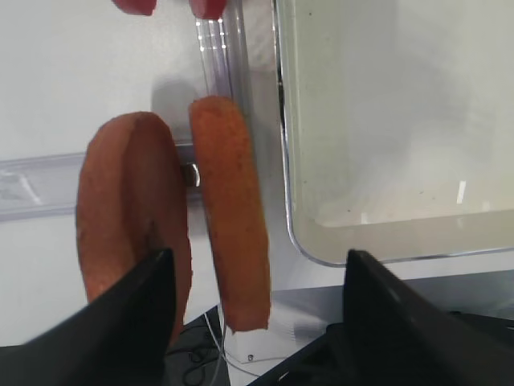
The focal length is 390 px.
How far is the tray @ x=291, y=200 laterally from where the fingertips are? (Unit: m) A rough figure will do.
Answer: Right 0.02 m
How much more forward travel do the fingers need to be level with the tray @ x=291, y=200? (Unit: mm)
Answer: 86 mm
